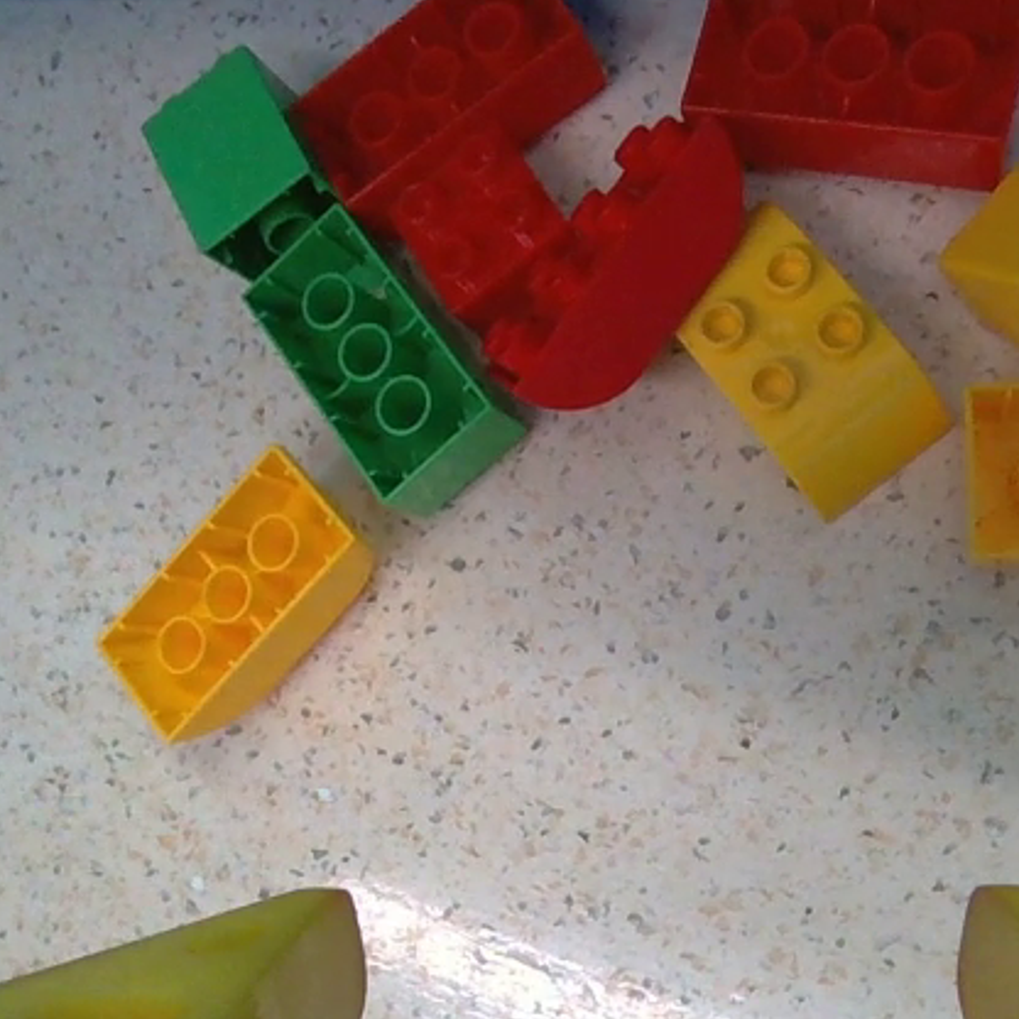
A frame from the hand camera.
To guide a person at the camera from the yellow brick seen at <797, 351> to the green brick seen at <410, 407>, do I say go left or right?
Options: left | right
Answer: left
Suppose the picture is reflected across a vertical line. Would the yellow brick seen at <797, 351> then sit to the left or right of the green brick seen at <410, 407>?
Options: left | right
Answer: left
